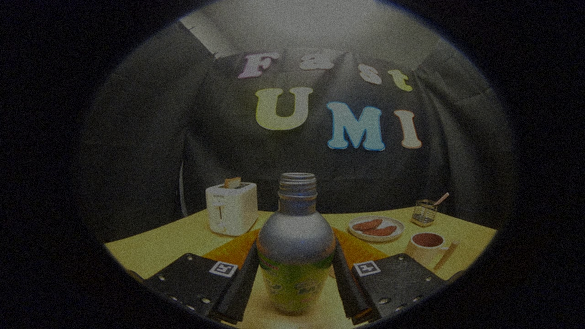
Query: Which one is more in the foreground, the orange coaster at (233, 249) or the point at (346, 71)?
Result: The orange coaster at (233, 249).
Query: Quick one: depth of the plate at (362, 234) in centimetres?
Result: 34.4 centimetres.
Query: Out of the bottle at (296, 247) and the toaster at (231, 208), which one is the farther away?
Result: The toaster.
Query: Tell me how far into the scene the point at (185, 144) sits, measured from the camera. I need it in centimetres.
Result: 67.9 centimetres.
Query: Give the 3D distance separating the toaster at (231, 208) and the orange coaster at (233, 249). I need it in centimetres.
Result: 29.5 centimetres.
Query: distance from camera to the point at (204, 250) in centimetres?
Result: 25.2 centimetres.
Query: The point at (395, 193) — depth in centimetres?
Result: 68.6 centimetres.
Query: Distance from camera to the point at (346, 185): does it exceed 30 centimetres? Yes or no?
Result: Yes.
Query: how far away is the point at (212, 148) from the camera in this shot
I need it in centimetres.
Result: 69.0 centimetres.
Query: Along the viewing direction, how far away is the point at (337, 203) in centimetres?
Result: 68.5 centimetres.
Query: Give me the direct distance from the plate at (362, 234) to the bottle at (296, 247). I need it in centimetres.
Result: 34.5 centimetres.
